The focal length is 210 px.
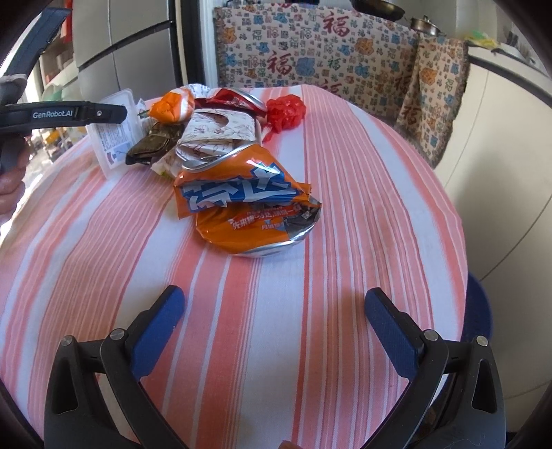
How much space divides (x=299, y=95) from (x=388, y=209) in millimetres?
318

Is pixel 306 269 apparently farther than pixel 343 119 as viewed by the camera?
No

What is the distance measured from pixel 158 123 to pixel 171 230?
144 mm

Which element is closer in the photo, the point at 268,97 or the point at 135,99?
the point at 268,97

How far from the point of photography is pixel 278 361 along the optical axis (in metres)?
0.087

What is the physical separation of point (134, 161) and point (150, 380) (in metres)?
0.186

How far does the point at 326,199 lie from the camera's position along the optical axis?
0.527 ft

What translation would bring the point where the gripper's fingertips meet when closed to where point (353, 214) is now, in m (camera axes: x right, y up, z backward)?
(0.058, 0.046, -0.021)

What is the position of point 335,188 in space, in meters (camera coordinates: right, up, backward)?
(0.051, 0.033, -0.170)

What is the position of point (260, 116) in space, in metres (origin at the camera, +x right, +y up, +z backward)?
(-0.016, 0.130, -0.223)

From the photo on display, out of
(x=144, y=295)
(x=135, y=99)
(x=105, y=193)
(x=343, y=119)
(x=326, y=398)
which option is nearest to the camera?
(x=326, y=398)

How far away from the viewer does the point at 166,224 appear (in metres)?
0.143

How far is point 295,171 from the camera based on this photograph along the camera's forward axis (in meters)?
0.186

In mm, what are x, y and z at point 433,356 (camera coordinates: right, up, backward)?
(55, -45, -47)

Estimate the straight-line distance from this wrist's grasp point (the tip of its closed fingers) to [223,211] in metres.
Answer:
0.057

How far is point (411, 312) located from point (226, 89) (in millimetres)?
260

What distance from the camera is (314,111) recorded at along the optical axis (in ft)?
0.958

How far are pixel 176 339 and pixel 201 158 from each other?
0.127 m

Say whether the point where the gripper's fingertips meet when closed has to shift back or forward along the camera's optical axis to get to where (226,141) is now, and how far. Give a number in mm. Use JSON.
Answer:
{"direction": "forward", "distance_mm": 20}

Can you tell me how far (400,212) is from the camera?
148 millimetres

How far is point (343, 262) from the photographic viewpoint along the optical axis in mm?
124

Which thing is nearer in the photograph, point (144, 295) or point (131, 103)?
point (144, 295)

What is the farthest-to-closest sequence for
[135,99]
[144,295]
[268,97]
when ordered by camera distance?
[135,99], [268,97], [144,295]

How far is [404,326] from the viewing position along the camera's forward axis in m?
0.068

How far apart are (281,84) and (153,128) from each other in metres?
0.876

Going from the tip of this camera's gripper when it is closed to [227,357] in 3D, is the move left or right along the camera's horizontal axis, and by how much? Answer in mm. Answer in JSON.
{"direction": "left", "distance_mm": 24}

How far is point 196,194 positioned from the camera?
123 millimetres
